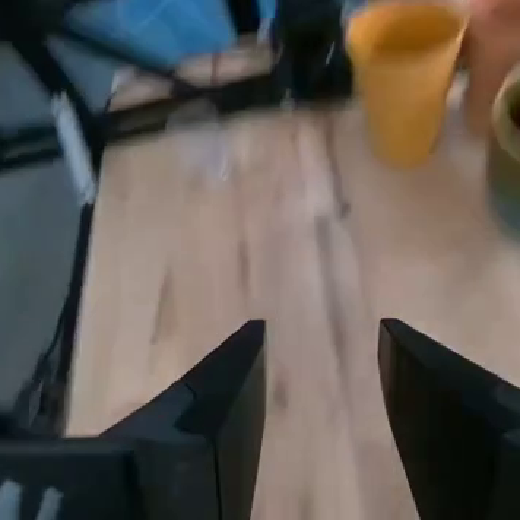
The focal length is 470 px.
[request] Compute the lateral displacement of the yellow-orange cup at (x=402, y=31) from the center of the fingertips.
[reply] 3.2 inches to the right, more or less.
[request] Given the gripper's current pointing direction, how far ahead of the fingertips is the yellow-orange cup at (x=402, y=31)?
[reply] 12.3 inches ahead.
